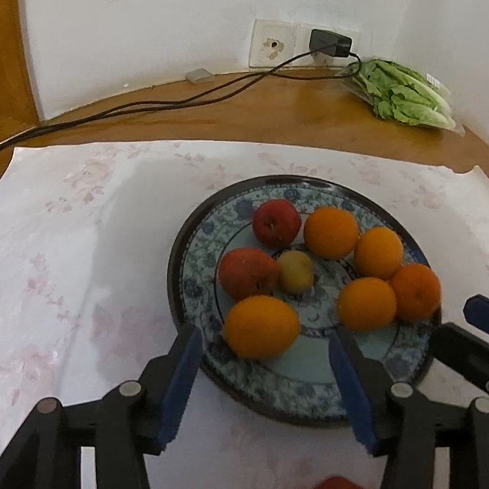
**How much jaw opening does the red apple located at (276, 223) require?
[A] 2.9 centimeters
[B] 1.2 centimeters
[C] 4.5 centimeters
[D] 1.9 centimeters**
A

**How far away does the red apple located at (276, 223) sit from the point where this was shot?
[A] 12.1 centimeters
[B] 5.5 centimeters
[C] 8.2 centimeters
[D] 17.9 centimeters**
D

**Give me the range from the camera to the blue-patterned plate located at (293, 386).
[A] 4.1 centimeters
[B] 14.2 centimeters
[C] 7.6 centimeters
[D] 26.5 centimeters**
B

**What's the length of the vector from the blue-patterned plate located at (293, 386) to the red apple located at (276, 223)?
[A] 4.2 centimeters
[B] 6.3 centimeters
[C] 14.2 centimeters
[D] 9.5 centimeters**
D

